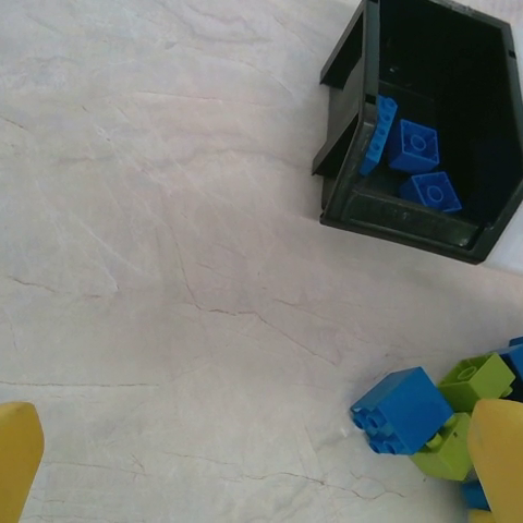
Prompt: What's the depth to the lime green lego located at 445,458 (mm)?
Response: 231

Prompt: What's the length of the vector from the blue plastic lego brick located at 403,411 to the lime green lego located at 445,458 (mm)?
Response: 34

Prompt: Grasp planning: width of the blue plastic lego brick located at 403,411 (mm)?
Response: 49

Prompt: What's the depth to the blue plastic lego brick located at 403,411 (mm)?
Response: 233

